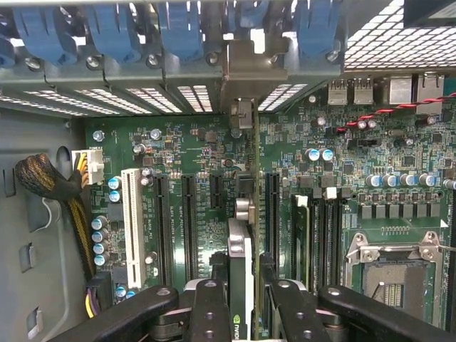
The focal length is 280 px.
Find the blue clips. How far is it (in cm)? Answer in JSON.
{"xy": [177, 29], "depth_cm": 8.1}
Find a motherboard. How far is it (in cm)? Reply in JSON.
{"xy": [199, 150], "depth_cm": 20.6}
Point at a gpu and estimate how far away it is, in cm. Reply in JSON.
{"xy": [241, 250], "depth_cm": 13.2}
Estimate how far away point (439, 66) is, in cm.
16.7
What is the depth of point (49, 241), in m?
0.171
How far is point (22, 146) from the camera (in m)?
0.150
